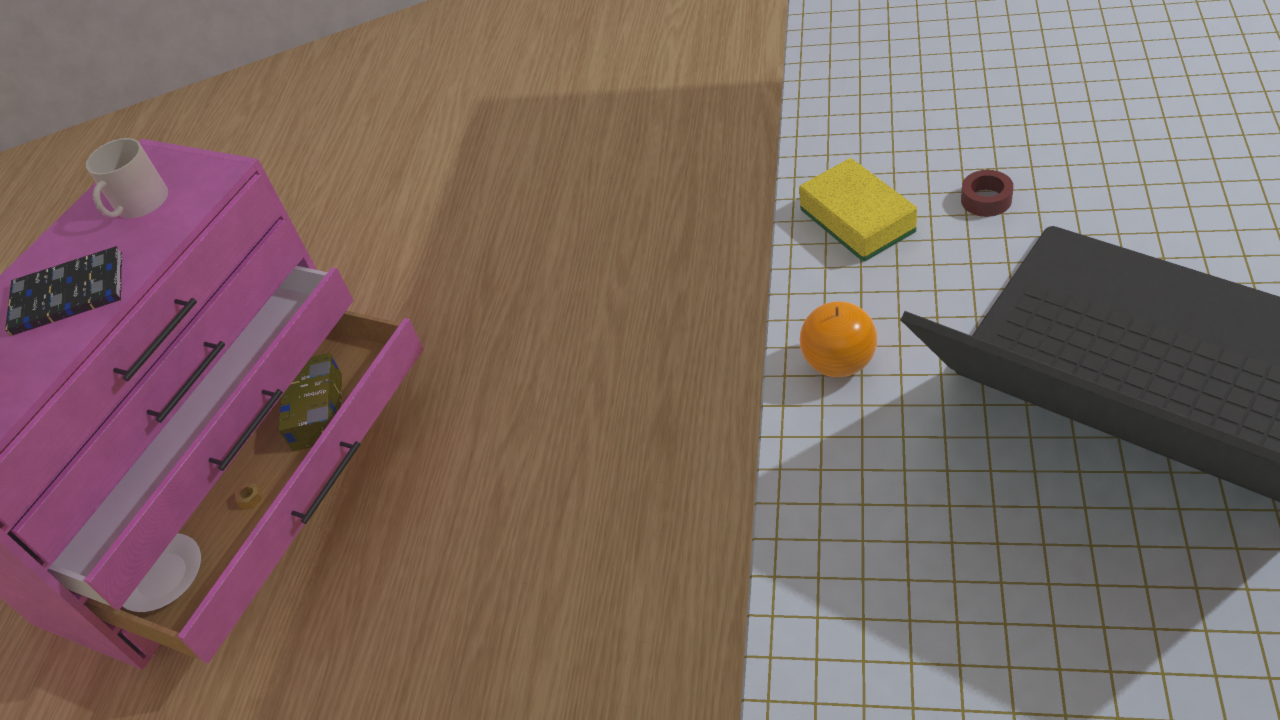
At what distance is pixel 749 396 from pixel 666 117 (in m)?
0.89

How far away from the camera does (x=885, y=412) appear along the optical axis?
984 mm

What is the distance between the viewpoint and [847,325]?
3.200ft

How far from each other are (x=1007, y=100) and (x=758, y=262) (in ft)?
3.55

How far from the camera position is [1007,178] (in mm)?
1125

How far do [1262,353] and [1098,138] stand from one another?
32.2 centimetres

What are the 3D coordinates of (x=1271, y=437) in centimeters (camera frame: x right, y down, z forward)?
(50.4, 6.2, 89.2)

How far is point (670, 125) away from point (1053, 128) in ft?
5.02

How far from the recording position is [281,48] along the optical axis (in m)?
3.14

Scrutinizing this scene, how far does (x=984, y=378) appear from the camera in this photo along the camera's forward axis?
0.95 metres

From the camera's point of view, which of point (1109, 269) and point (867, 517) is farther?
point (1109, 269)

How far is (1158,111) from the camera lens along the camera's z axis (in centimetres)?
118.2

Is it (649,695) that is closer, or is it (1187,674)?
(1187,674)

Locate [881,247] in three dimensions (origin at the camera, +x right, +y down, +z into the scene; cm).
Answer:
(24.0, -11.2, 110.8)

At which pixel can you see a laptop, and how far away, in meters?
(1136, 351), 0.968 meters

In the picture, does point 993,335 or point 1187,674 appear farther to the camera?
point 993,335

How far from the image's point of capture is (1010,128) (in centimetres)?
120.2

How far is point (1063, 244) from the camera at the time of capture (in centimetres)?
106.4
